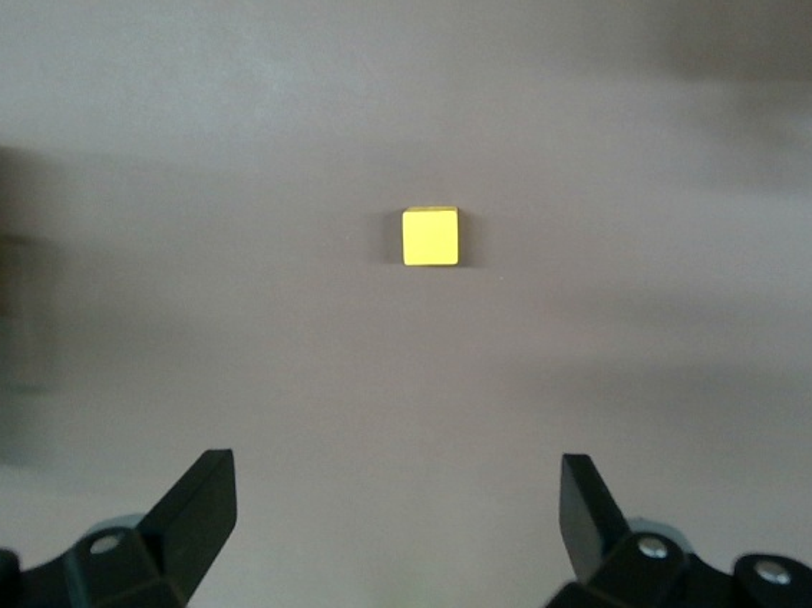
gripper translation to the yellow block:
Right: 1 centimeter / up: 5 centimeters / forward: 35 centimeters.
